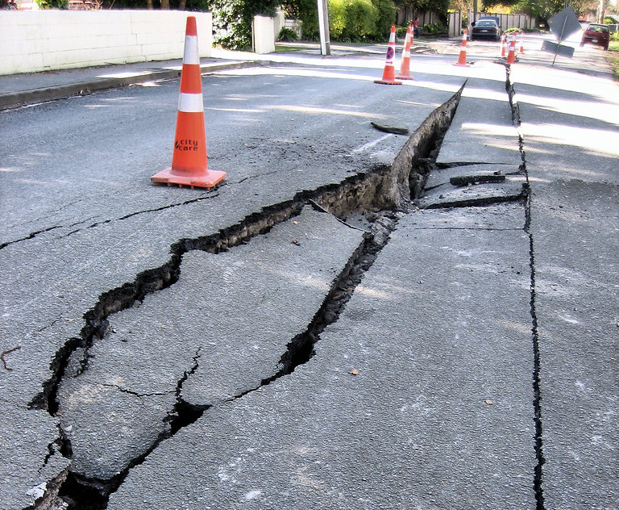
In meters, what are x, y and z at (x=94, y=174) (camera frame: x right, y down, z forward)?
(-1.71, -0.64, 4.87)

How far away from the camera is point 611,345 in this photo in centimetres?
290

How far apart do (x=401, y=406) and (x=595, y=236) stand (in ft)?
8.78

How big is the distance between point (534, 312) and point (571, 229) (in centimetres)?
153

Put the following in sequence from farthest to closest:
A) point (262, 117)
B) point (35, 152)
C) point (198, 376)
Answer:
point (262, 117) → point (35, 152) → point (198, 376)

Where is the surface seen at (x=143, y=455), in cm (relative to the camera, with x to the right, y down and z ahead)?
(-54, 65, 200)

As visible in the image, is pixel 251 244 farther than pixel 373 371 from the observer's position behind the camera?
Yes

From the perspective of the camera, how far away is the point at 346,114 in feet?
26.6

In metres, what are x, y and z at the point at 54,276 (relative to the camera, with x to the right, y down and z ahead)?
(-1.30, 0.11, 3.11)

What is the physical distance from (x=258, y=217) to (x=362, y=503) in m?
2.48

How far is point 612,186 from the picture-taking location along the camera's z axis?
5.54 metres

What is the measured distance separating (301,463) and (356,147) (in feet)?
15.1

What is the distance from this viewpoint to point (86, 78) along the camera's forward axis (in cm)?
1068

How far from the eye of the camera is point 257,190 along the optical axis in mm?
4582

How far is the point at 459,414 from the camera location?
233 centimetres

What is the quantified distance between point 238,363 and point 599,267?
248cm

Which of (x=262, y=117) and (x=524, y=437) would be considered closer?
(x=524, y=437)

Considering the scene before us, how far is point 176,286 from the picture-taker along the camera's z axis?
3.16 m

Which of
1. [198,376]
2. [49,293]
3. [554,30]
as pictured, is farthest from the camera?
[554,30]

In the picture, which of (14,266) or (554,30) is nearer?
(14,266)

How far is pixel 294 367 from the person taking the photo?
8.54ft

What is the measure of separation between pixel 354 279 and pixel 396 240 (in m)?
0.76

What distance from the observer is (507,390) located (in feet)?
8.18
